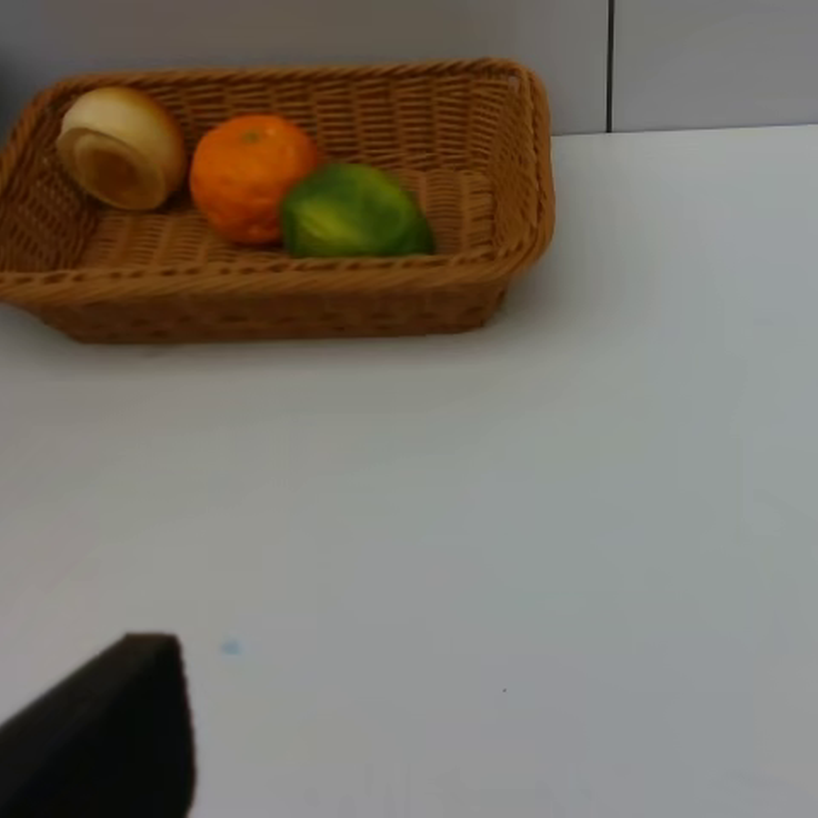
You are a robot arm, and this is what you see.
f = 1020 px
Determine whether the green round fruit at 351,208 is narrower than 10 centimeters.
yes
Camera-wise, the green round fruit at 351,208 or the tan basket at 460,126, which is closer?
green round fruit
